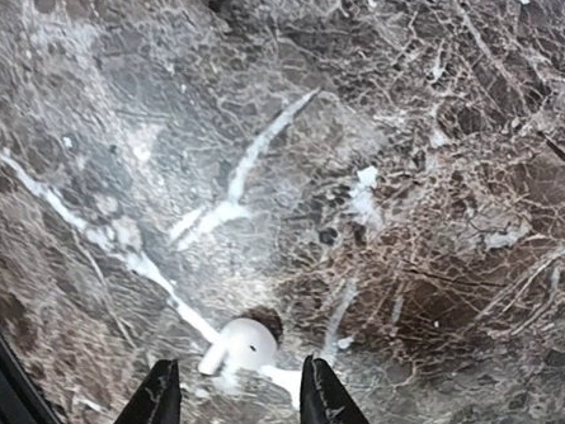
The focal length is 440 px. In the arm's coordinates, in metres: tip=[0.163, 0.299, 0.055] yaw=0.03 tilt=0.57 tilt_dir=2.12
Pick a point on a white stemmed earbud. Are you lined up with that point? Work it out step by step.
White stemmed earbud: pixel (245, 344)
Spot straight below the gripper: (282, 320)
Offset right in the image ≈ -0.010 m
Offset up in the image ≈ -0.007 m
Image right, in the arm's axes = (cos(yaw), sin(yaw)) = (cos(0.03), sin(0.03)) = (1.000, 0.030)
Image up, in the arm's axes = (-sin(yaw), cos(yaw)) = (-0.030, 1.000)
Move = offset right × image right + offset up × image up = -0.010 × (1.000, 0.030) + (-0.007) × (-0.030, 1.000) = (-0.010, -0.007) m
Target = tip + move = (0.163, 0.299) + (-0.010, -0.007) = (0.153, 0.292) m
Distance to move = √((-0.010)² + (-0.007)²) = 0.012 m
Lined up (within 0.02 m)? 0.012 < 0.02, so yes
